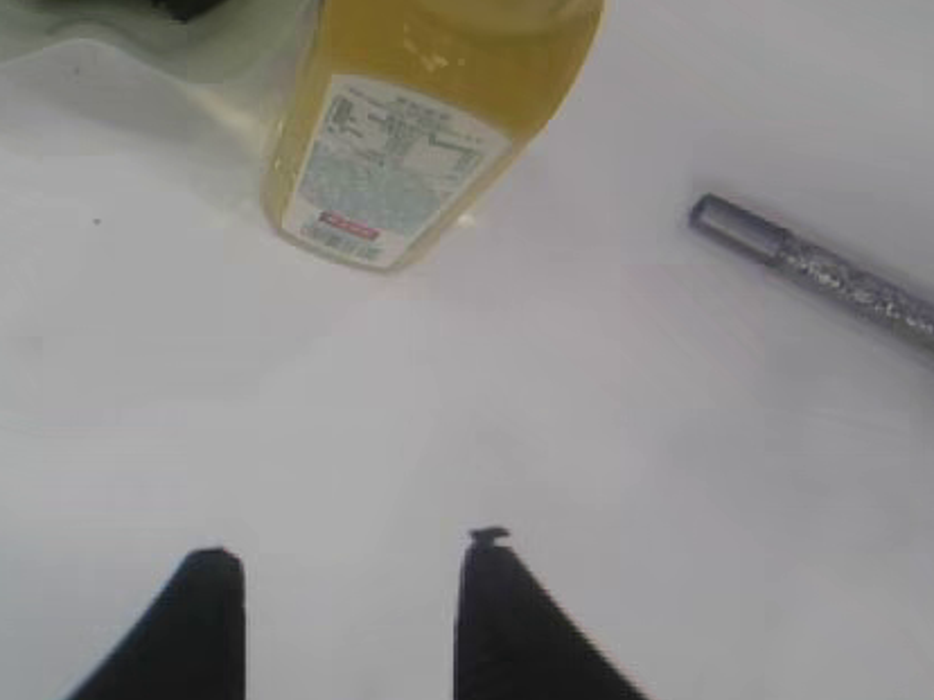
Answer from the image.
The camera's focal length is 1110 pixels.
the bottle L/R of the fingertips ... right
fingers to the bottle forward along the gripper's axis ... 13.5 cm
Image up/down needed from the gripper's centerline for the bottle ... up
